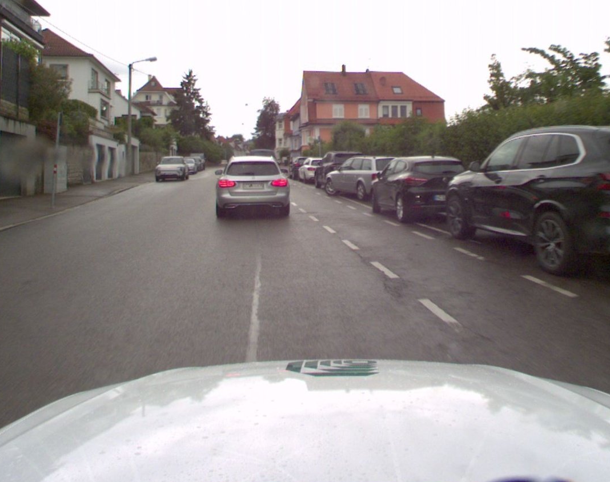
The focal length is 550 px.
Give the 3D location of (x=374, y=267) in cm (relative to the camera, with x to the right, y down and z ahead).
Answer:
(89, 29, 703)

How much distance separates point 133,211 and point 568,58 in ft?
47.1

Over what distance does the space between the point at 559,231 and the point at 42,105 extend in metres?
21.3

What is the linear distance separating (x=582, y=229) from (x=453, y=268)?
152 centimetres

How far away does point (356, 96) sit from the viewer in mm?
69225

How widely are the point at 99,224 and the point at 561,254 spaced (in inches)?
388

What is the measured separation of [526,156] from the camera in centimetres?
728

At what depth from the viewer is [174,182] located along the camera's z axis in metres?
29.8

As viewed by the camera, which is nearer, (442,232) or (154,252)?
(154,252)

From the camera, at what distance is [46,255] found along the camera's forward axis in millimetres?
8902

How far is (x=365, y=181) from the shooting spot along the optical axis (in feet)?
58.0

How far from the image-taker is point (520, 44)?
18583mm

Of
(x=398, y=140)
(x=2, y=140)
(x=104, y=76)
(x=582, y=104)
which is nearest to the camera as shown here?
(x=582, y=104)

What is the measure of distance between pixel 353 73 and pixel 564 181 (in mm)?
69841

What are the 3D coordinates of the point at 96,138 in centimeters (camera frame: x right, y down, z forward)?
(-1176, -584, 3139)

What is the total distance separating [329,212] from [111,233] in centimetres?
491

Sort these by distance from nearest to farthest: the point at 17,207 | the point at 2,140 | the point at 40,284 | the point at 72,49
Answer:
the point at 40,284 < the point at 17,207 < the point at 2,140 < the point at 72,49

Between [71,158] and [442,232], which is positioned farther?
[71,158]

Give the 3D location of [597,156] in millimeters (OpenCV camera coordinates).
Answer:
(3235, -920, 5909)

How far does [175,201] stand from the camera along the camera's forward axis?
17.9m

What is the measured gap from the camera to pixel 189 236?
9910mm

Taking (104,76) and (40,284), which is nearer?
(40,284)

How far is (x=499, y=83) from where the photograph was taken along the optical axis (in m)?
17.8
